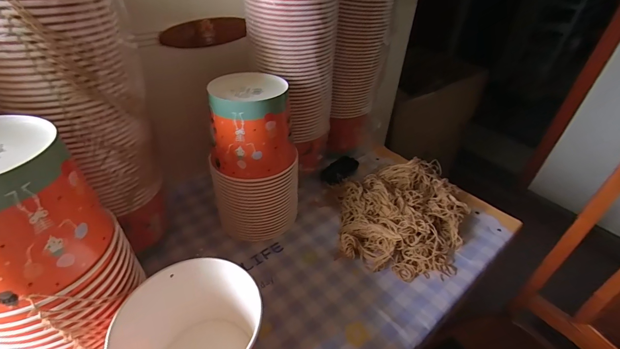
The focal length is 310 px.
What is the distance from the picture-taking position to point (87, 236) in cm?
33.2

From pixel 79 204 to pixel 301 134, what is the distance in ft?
1.290

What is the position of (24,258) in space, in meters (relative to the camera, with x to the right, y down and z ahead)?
(-0.258, 0.076, 0.284)

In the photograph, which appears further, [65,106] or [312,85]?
[312,85]

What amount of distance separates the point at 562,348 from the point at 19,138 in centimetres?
117.8

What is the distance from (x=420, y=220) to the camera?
2.017 feet

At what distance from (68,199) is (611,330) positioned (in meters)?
1.173

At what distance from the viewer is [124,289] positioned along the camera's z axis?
0.397 meters

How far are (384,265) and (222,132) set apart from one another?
0.372m

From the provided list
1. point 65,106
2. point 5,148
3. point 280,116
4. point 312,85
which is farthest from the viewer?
point 312,85

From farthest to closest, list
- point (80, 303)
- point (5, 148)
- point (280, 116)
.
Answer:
1. point (280, 116)
2. point (80, 303)
3. point (5, 148)

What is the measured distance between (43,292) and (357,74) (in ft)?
2.089

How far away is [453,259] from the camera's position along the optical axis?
2.000 ft

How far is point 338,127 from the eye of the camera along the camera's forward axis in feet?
2.663

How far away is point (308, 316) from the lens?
0.504 m

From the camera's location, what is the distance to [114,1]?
1.314 feet

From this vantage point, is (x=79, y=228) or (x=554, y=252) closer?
(x=79, y=228)

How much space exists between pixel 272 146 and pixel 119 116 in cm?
21.7

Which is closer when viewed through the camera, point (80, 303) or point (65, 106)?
point (80, 303)

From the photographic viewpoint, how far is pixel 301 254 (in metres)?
0.601

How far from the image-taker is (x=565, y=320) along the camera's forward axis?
2.538ft

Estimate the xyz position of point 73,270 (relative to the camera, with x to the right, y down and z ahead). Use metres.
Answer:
(-0.242, 0.098, 0.322)

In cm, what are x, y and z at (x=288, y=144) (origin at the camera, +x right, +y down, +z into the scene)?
(-3.8, -5.3, 54.9)
